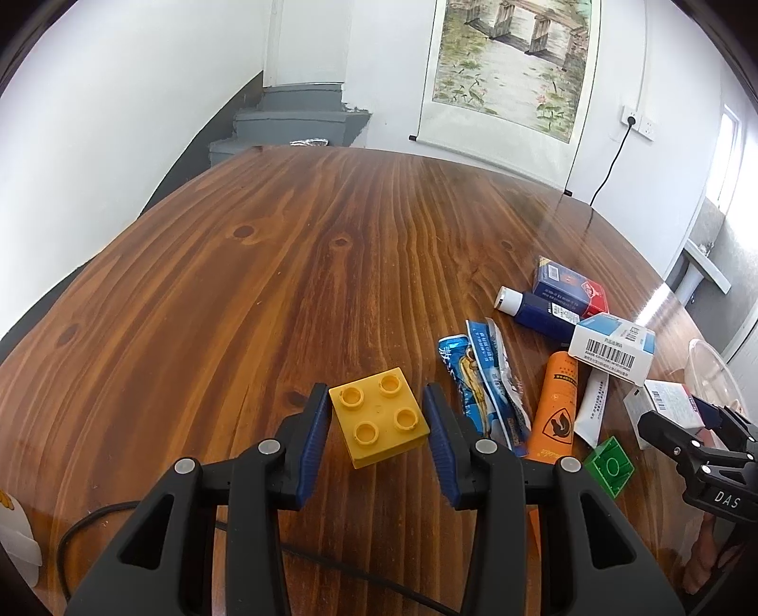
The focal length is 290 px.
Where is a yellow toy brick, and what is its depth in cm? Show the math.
Location: (383, 422)
Edge pixels: (341, 429), (417, 403)
Span in the image = sqrt((417 - 341)**2 + (429 - 403)**2) = 80 px
True span ~ 3.0 cm
Depth = focal length * true span / span in the image = 290 * 3.0 / 80 = 10.9 cm
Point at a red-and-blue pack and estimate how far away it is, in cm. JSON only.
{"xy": [564, 287], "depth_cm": 24.3}
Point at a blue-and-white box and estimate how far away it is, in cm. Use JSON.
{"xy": [609, 343], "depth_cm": 14.8}
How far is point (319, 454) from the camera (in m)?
0.087
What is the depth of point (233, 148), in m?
1.334
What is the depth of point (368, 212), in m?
0.342
